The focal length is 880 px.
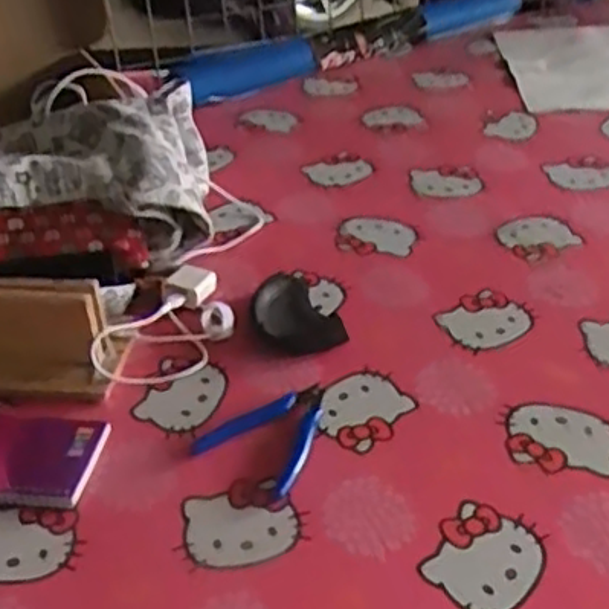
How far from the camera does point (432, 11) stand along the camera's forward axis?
4.414 ft

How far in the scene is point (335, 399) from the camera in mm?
697

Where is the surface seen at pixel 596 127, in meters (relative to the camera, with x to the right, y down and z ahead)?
(0.351, -0.213, 1.068)

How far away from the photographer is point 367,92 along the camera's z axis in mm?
1209

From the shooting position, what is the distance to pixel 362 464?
2.121ft

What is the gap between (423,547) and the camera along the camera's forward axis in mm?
584

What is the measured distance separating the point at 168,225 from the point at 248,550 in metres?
0.353

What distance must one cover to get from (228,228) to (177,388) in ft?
0.886

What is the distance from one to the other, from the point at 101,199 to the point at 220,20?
604mm

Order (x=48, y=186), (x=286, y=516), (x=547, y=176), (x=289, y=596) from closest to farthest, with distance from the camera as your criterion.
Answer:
(x=289, y=596)
(x=286, y=516)
(x=48, y=186)
(x=547, y=176)

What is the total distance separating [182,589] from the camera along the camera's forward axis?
56.4 centimetres

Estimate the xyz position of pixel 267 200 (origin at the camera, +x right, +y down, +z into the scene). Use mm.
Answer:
(-41, -116, 983)

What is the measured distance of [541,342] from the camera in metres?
0.750

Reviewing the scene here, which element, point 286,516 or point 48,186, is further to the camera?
point 48,186

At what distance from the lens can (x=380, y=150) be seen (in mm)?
1044

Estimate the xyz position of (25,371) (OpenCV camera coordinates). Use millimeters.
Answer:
(-239, 58, 751)

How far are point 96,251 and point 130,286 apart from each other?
0.056 m

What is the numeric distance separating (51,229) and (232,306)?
20.2 cm

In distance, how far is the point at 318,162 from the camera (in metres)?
1.043

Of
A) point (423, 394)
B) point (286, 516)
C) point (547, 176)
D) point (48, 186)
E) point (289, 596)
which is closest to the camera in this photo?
point (289, 596)

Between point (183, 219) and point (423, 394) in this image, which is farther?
point (183, 219)

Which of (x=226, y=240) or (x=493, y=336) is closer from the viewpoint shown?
(x=493, y=336)

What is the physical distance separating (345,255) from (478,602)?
16.17 inches
